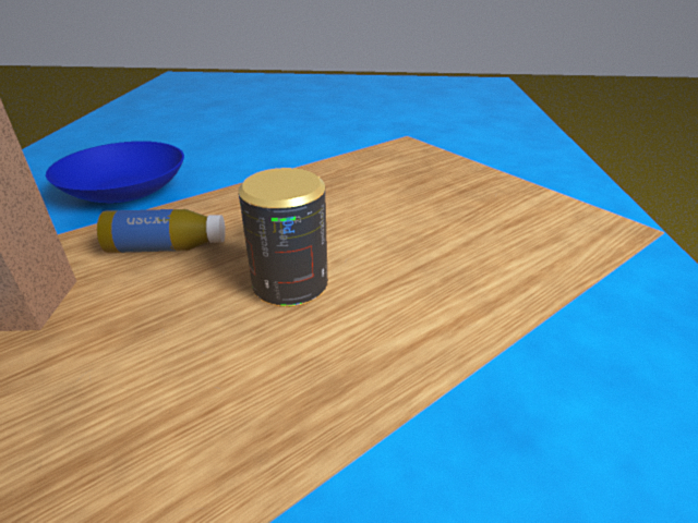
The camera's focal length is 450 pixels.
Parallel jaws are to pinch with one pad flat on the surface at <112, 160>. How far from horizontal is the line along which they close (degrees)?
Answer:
46°.
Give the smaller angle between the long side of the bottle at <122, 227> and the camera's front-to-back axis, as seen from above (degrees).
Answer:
86°.
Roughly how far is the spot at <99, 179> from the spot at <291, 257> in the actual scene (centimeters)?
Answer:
41 cm.
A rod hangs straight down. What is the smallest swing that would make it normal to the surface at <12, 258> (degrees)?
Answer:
90°.
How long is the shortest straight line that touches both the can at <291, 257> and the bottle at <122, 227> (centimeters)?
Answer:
6 cm.
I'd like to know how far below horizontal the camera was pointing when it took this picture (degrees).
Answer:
34°.
